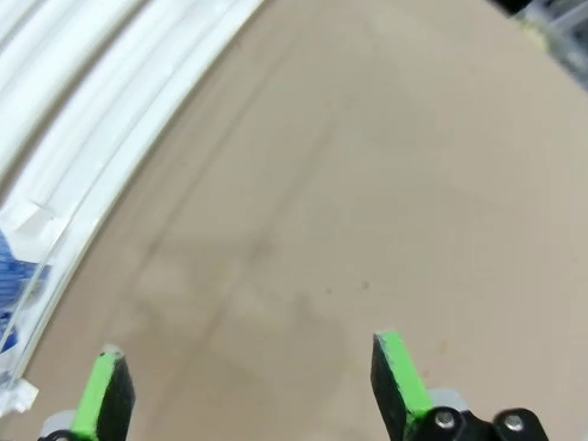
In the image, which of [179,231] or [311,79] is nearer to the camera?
[179,231]

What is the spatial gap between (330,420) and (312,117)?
212 mm

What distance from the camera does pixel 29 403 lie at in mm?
233

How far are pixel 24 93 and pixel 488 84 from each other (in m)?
0.369

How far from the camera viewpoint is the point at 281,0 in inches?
12.22

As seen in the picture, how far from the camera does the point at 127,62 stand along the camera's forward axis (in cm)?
27.2

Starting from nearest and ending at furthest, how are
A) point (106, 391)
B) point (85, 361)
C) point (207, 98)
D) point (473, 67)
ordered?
point (106, 391)
point (85, 361)
point (207, 98)
point (473, 67)

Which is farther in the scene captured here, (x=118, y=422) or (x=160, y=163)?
(x=160, y=163)

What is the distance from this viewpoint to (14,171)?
0.810ft

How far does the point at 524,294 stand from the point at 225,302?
0.243 meters

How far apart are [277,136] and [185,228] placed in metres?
0.088

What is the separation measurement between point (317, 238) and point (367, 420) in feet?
0.443

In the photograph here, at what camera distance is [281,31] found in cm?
30.7

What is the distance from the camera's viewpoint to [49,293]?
0.242 metres

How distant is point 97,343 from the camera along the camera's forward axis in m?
0.253

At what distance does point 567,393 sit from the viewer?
1.082ft

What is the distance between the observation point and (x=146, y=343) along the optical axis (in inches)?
10.25

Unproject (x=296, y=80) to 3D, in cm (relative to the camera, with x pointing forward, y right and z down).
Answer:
(30.4, 0.2, -10.1)

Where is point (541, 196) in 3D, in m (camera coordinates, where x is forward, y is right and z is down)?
(0.344, 0.220, -0.022)

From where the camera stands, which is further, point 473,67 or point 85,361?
point 473,67

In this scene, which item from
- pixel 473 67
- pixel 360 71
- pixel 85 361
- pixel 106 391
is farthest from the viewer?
pixel 473 67

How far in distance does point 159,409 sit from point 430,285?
20.9 centimetres

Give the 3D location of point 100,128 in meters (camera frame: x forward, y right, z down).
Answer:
(0.263, -0.126, -0.061)
